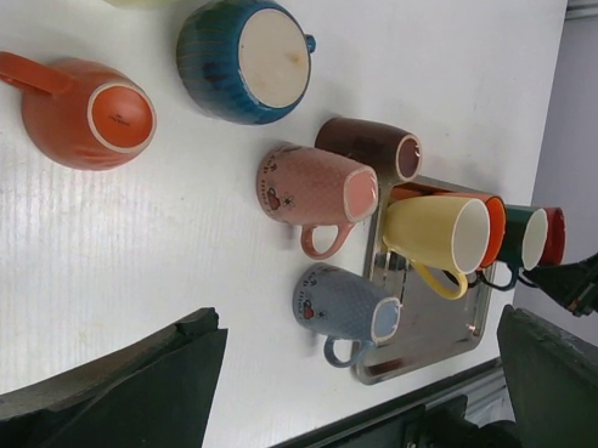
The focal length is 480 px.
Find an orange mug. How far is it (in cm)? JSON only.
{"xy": [89, 117], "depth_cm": 24.4}
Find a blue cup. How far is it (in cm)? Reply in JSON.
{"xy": [243, 47], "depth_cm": 29.7}
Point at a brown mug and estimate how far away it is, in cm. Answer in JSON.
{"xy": [378, 145], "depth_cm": 41.3}
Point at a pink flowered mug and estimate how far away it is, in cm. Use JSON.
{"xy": [308, 187], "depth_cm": 37.2}
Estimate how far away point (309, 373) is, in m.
0.50
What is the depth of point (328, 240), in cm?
48.6
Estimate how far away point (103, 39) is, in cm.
29.0
